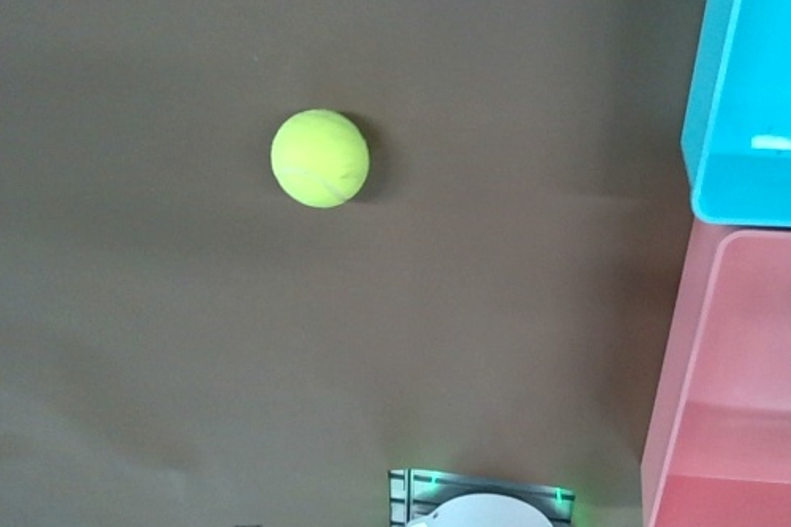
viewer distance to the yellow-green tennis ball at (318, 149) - 16 inches
